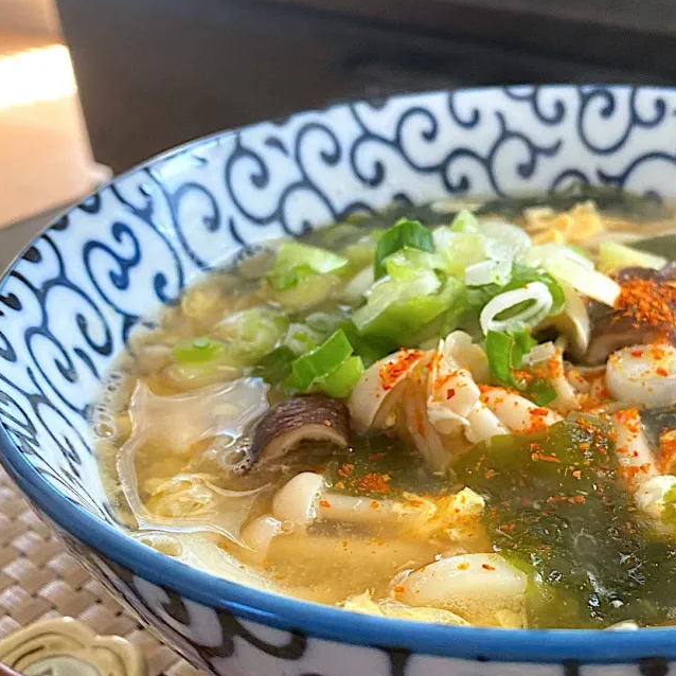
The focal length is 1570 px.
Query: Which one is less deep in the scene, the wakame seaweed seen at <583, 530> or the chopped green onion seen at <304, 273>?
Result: the wakame seaweed
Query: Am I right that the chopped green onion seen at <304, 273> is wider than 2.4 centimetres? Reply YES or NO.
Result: NO
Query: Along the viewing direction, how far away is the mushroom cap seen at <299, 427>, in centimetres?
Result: 28.5 centimetres
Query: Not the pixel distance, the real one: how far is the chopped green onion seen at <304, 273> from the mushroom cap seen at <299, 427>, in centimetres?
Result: 6.0 centimetres
